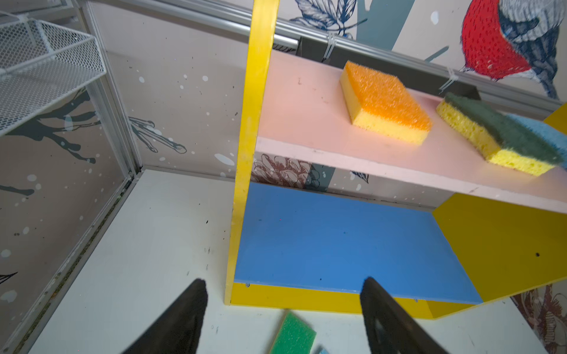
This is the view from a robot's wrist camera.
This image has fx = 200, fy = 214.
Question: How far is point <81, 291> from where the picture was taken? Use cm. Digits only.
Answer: 37.8

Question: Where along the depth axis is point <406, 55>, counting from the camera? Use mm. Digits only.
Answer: 414

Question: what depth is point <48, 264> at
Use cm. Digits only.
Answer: 40.6

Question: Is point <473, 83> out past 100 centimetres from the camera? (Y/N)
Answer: N

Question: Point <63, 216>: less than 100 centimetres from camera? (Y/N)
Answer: Y

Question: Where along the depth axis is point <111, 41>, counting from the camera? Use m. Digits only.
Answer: 0.415

